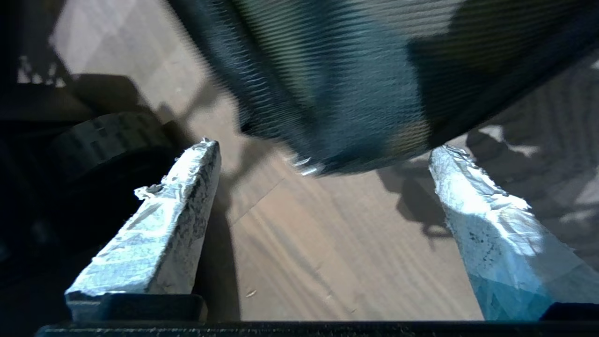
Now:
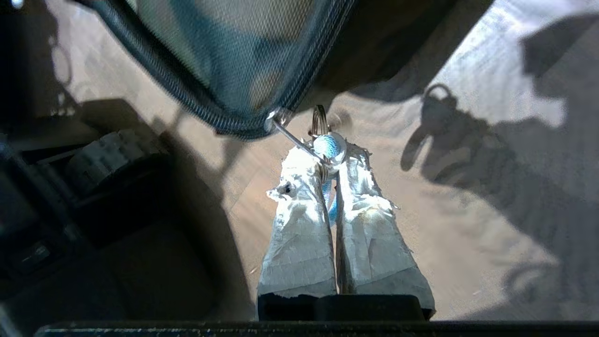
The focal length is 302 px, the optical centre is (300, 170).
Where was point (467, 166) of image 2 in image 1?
[560, 217]
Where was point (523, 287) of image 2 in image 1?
out of view
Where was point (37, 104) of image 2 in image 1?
[22, 69]
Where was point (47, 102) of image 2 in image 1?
[33, 68]
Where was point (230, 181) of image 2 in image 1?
[243, 189]
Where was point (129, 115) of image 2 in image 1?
[130, 96]
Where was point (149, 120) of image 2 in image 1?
[155, 106]
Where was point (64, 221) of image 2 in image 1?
[36, 216]
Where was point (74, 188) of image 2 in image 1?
[54, 174]
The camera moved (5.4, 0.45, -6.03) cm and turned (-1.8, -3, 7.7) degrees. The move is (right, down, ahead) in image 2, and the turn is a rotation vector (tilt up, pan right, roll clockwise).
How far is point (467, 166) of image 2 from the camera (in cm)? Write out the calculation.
Same point in image 1: (560, 217)
Lens distortion: small
With the camera's turn undone = (560, 217) rotated by (1.8, 3, -7.7) degrees = (592, 172)
Shift in x = 592 - 467 = 125 px
Pixels from centre = 592 - 300 = 292 px
Depth = (focal length * move right - pixels from centre * move ahead) / shift = (302 * 5.4 - 292 * (-6.03)) / 125 = (1630.8 - (-1760.76)) / 125 = 3391.56 / 125 = 27.1 cm
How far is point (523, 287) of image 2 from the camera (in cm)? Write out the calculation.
Same point in image 1: out of view, so can't triangulate
Depth ≈ 27.7 cm
